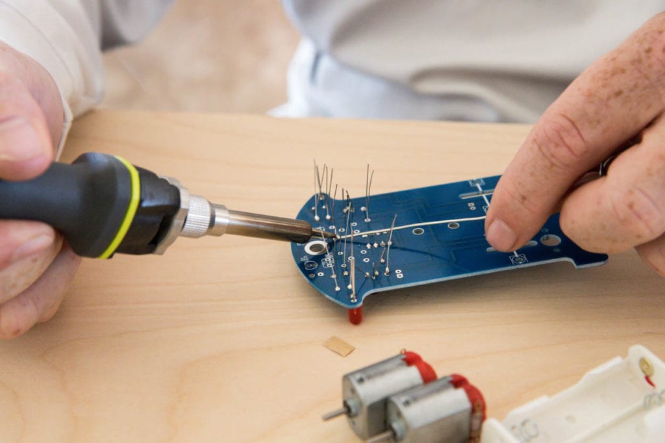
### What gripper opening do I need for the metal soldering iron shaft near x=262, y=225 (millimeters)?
8 mm.

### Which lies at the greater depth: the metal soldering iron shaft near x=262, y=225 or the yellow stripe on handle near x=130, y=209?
The metal soldering iron shaft.

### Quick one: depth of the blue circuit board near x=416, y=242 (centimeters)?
34.1 cm.

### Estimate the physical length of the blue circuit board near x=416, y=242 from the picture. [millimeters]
113 mm.

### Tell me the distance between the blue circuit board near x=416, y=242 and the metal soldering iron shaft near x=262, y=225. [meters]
0.057 m.

